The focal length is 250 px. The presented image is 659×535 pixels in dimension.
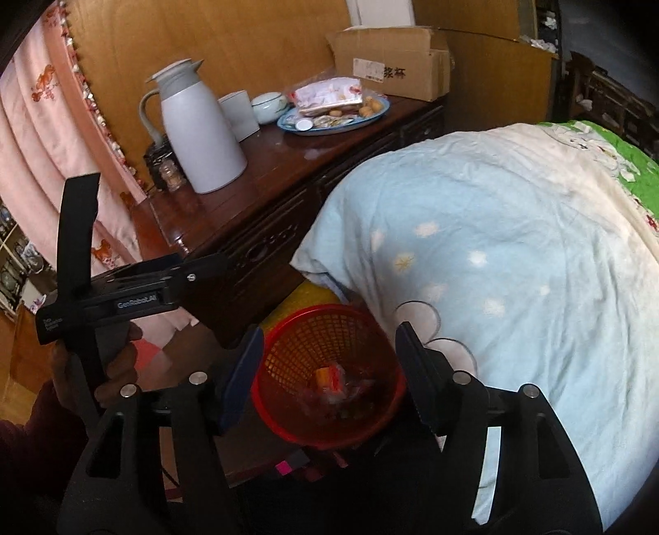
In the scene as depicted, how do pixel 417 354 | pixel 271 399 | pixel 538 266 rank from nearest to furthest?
1. pixel 417 354
2. pixel 538 266
3. pixel 271 399

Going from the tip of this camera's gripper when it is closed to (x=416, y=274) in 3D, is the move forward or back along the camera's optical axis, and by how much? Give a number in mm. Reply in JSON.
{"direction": "forward", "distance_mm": 50}

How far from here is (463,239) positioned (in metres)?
0.176

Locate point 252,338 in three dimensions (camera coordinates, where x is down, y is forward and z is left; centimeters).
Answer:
(3.2, 10.3, 3.4)

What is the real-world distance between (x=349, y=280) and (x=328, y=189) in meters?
0.312

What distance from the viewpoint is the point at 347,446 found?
24.7 centimetres

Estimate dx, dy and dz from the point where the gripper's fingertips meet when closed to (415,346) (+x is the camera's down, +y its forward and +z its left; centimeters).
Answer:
(-0.3, -3.5, -3.3)

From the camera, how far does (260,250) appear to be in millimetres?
507

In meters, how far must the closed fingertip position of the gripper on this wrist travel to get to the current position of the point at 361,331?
0.277

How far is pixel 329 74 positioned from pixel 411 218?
0.971 meters

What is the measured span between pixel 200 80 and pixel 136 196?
443mm

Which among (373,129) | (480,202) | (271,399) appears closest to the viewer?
(480,202)

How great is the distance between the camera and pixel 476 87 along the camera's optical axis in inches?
25.45

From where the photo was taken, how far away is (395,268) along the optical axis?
0.641ft

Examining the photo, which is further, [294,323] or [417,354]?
[294,323]

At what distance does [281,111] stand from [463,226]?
71.4cm

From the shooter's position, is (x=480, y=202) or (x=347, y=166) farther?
(x=347, y=166)

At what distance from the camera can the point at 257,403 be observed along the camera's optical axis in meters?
0.288

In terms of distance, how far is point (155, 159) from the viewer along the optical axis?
1.675 ft

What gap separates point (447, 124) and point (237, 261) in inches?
37.57

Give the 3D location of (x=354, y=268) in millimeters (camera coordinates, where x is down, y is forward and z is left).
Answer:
(6, 277, -26)

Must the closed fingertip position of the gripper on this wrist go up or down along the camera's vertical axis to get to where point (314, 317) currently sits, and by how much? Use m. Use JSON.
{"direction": "down", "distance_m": 0.047}

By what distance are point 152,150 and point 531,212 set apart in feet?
2.568

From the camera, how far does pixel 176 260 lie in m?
0.255

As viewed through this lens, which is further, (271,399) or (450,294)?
(271,399)

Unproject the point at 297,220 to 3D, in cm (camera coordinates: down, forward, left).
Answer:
(-9.3, 54.1, 7.2)

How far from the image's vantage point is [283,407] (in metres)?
0.329
